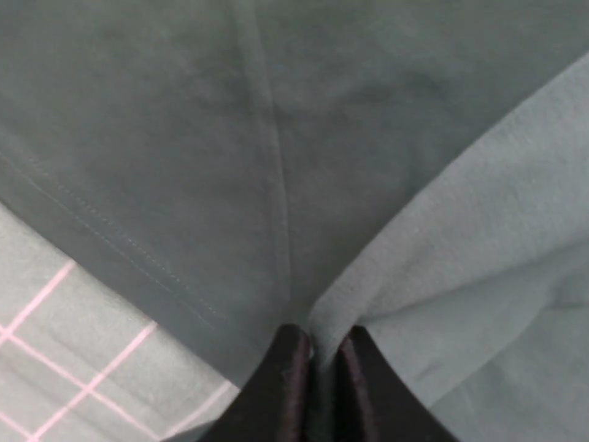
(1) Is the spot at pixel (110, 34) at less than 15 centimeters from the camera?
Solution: No
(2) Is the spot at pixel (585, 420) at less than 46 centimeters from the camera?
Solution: Yes
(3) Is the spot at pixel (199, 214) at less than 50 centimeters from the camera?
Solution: Yes
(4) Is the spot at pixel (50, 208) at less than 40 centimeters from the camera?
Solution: Yes
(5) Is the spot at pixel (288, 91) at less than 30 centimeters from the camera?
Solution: Yes
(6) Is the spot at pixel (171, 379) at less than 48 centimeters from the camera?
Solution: Yes
